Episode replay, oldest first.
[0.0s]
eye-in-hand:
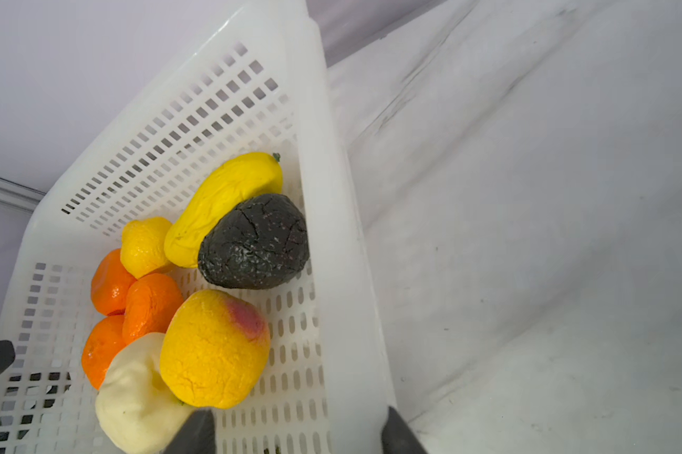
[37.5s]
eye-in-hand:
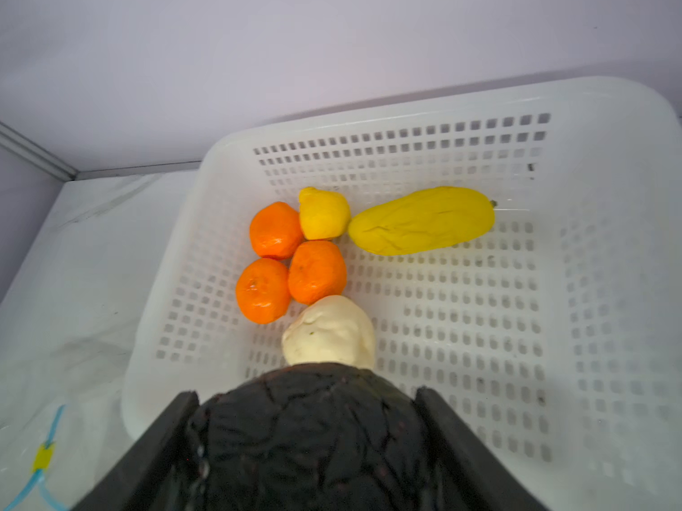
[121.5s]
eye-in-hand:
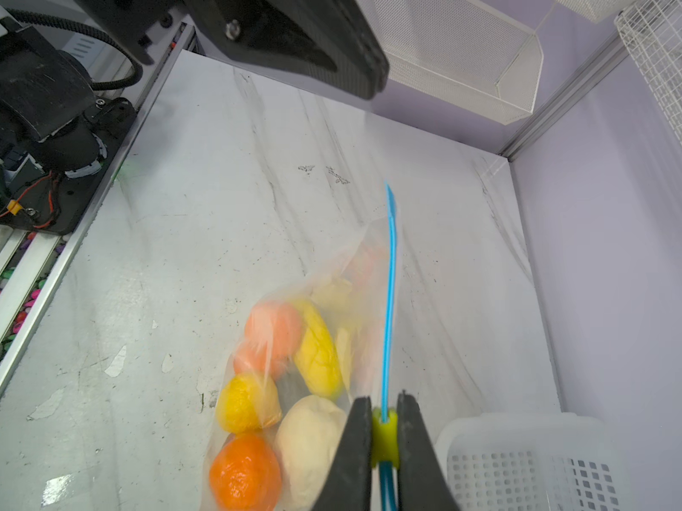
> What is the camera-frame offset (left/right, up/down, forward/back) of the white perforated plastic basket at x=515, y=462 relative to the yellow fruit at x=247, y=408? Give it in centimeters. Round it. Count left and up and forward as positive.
(-32, -15, 14)
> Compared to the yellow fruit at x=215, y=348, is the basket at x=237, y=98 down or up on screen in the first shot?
up
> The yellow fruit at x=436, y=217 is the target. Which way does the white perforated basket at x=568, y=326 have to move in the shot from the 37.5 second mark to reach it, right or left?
left
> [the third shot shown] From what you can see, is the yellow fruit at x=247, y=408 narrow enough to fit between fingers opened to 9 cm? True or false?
true
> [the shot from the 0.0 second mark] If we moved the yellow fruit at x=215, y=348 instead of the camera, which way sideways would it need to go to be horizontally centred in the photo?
right
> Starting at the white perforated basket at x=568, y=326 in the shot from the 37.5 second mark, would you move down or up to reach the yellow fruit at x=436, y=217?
up
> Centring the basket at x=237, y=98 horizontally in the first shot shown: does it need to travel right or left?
right
